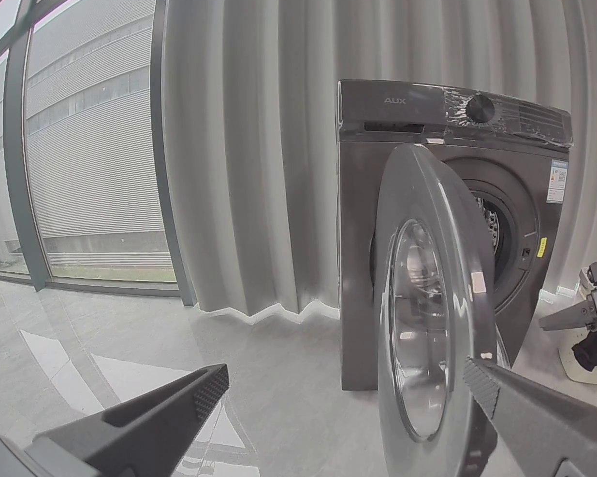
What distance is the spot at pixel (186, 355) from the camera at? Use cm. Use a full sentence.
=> The camera sees the spot at pixel (186, 355) at a depth of 93.2 cm.
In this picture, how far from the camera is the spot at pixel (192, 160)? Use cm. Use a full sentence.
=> The image puts the spot at pixel (192, 160) at a depth of 96.8 cm.
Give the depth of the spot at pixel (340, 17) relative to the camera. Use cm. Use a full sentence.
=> In camera coordinates, the spot at pixel (340, 17) has a depth of 71.3 cm.
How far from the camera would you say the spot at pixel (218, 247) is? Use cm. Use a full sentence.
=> The estimated depth of the spot at pixel (218, 247) from the camera is 109.3 cm.
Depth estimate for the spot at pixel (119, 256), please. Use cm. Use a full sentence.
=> The spot at pixel (119, 256) is at a depth of 149.6 cm.
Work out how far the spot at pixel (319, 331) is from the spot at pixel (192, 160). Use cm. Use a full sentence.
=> The estimated distance from the spot at pixel (192, 160) to the spot at pixel (319, 331) is 87.6 cm.
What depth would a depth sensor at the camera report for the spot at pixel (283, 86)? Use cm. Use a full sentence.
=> The distance between the camera and the spot at pixel (283, 86) comes out to 82.0 cm.
